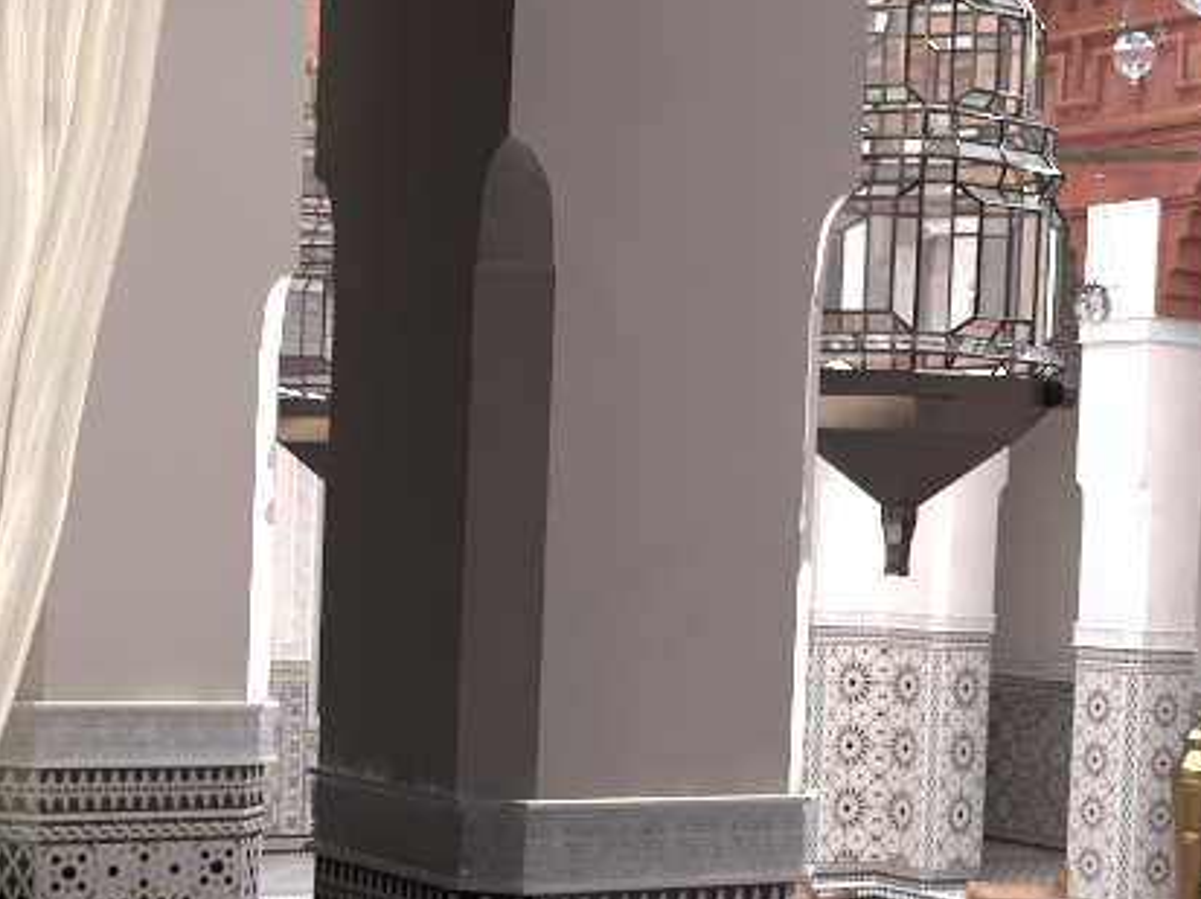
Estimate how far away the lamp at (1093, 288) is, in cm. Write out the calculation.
Opposite edges: (1095, 161), (1106, 322)
True size ≈ 33.9 cm
Size in pixels = sqrt((1106 - 1095)^2 + (322 - 161)^2) = 161 px
Focal length ≈ 2580 px
Distance from the camera = focal length * true size / size in pixels = 2580 * 33.9 / 161 = 543.2 cm
